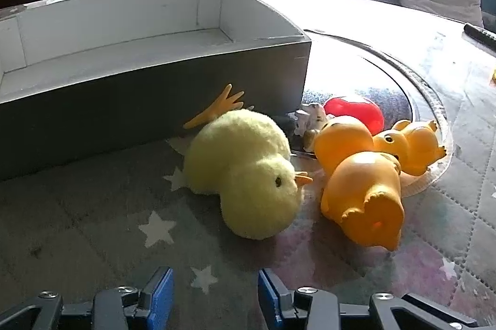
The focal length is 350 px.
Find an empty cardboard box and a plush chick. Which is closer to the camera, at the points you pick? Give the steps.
Empty cardboard box: pixel (129, 104), depth ≈ 22.6 cm
Plush chick: pixel (247, 173), depth ≈ 18.5 cm
Compare the depths: 18.5 < 22.6
Answer: plush chick
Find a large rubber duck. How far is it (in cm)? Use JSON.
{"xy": [360, 185], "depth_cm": 18.0}
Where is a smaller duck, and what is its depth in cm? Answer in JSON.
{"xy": [413, 142], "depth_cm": 23.4}
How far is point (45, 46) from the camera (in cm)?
33.6
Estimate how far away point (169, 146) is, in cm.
26.3
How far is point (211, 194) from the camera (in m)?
0.23
